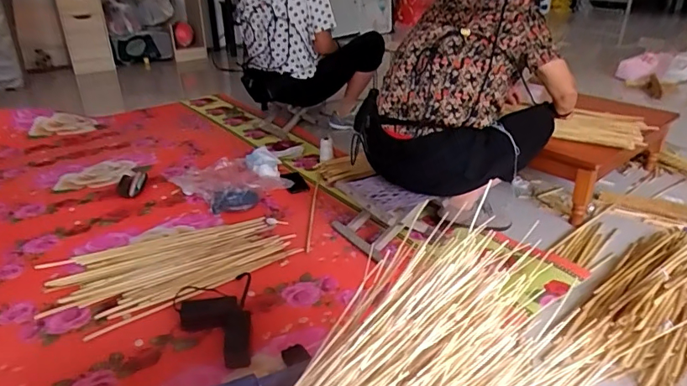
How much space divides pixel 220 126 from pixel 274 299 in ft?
4.635

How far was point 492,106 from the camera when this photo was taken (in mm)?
1371

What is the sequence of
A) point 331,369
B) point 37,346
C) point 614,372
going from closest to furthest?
point 331,369 < point 614,372 < point 37,346

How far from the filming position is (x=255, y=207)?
164.0cm

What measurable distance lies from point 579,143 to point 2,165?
2.173 metres

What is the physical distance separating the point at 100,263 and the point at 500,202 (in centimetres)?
130.3

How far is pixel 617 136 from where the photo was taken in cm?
159.5

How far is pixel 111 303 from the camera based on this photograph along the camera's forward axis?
1.221 m

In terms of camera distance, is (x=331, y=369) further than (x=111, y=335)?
No

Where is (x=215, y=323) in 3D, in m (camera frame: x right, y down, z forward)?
(-0.308, 0.315, 1.164)

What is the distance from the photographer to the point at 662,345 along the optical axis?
3.529 feet

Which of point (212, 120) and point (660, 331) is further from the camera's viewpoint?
point (212, 120)

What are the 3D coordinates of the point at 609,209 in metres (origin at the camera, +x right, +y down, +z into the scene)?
(0.911, 0.056, 1.656)

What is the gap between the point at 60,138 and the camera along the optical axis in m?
2.226

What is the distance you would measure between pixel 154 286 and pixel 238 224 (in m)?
0.353

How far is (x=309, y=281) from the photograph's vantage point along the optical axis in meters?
1.323

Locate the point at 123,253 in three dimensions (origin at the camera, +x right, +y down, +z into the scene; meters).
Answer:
(-0.642, 0.178, 1.412)

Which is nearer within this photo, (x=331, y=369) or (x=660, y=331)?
(x=331, y=369)

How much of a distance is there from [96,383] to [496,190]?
1.370 m

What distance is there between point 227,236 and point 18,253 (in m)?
0.606

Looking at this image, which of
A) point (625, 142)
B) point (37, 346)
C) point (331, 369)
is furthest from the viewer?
point (625, 142)

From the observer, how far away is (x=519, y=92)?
6.174ft

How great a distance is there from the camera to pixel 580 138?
5.121 feet
